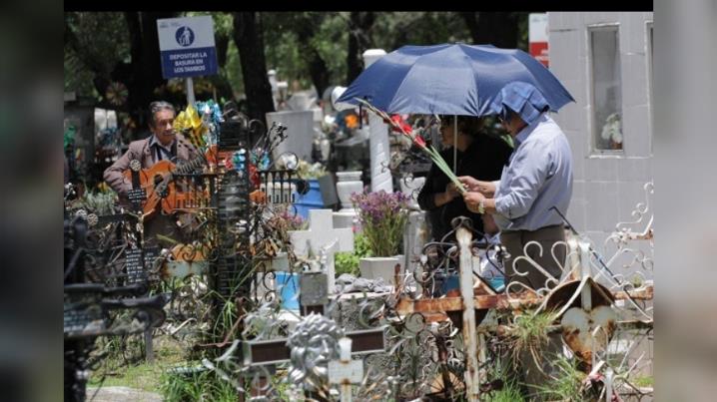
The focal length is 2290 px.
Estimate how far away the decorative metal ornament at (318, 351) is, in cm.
910.1
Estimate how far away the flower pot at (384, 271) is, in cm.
1804.5
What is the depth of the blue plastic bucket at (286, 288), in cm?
1441.8
